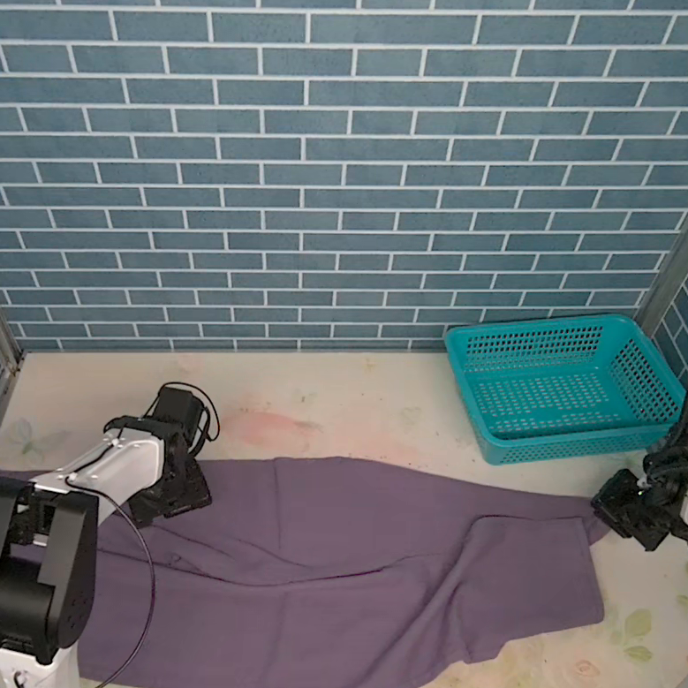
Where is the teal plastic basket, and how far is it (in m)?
(528, 389), 1.188 m
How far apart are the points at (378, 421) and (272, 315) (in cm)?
28.0
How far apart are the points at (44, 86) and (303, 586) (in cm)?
77.5
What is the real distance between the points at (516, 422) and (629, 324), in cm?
27.1
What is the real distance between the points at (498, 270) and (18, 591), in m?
0.924
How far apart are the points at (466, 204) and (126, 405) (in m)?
0.662
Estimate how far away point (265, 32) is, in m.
0.833
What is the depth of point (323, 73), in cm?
87.3
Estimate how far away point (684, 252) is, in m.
1.073
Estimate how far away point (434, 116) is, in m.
0.918
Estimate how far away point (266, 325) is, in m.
1.228
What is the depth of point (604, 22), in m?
0.830
